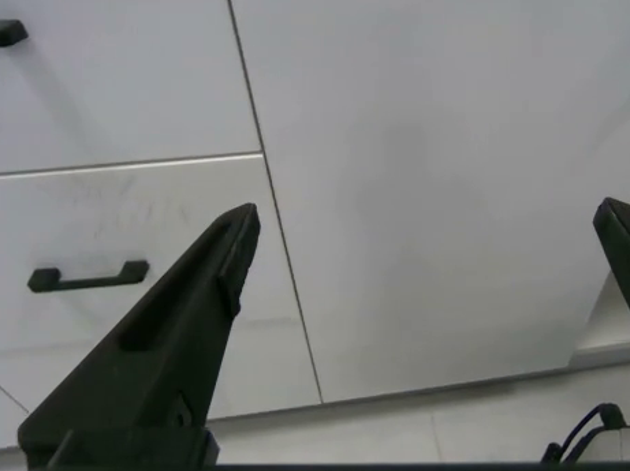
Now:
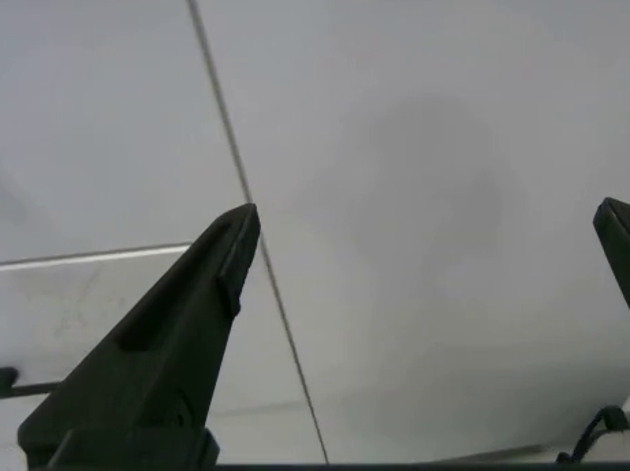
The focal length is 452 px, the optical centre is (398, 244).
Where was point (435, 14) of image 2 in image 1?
out of view
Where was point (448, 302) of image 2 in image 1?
[419, 221]
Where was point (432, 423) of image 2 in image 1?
[410, 349]
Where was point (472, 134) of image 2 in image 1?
[430, 65]
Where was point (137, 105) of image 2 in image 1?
[174, 32]
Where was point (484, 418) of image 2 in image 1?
[456, 346]
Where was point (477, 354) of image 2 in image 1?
[446, 275]
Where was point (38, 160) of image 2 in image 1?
[96, 76]
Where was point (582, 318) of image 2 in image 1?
[535, 244]
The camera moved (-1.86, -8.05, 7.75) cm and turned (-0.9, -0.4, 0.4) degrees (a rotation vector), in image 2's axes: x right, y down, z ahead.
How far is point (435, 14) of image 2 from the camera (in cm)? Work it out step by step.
Same point in image 1: out of view, so can't triangulate
Estimated depth ~ 23.0 cm
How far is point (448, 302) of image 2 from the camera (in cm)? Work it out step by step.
Same point in image 1: (419, 221)
Lens distortion: small
With the camera's turn undone = (419, 221) rotated by (0.9, 0.4, -0.4) degrees = (422, 214)
Shift in y = 214 - 302 = -88 px
Pixels from centre = 214 - 244 = -30 px
Depth = (focal length * move down - pixels from centre * move ahead) / shift = (452 * (-8.05) - (-30) * 7.75) / (-88) = (-3638.6 - (-232.5)) / (-88) = -3406.1 / (-88) = 38.7 cm
